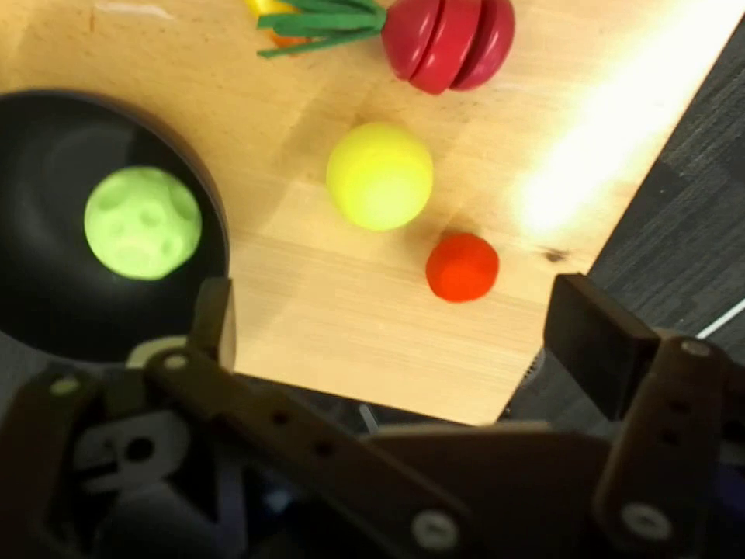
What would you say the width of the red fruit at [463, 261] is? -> 4.1 centimetres
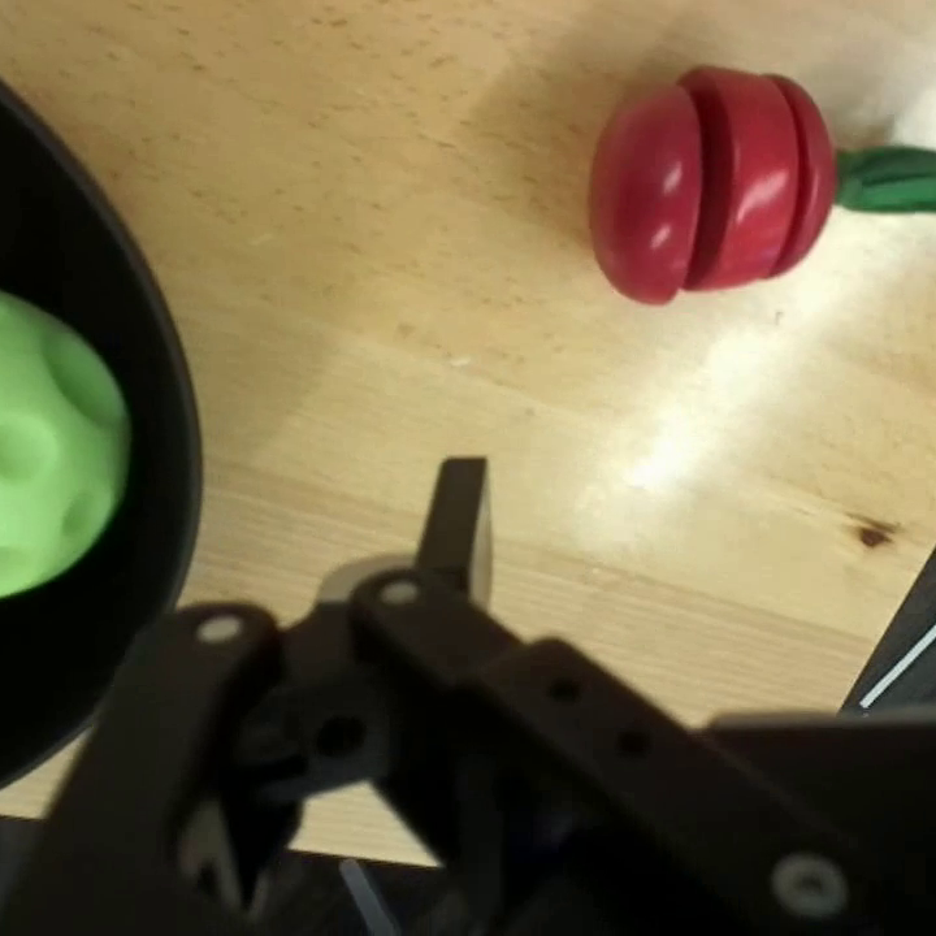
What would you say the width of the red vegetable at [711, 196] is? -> 5.6 centimetres
